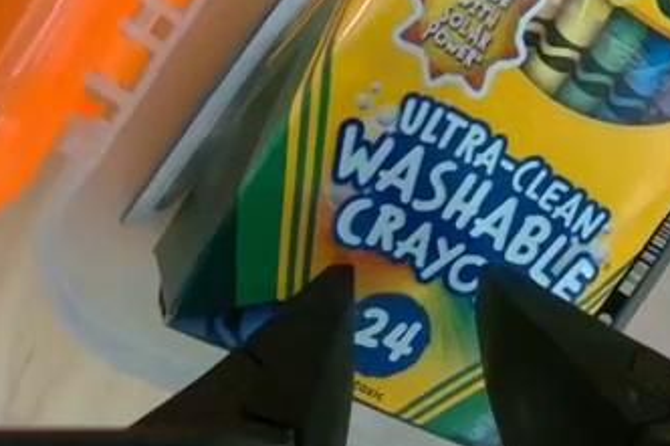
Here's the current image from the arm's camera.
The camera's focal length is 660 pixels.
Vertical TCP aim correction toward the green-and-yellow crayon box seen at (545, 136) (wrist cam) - up
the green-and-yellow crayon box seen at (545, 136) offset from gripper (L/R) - right: 22 mm
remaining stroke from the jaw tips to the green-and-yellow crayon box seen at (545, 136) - 5 mm
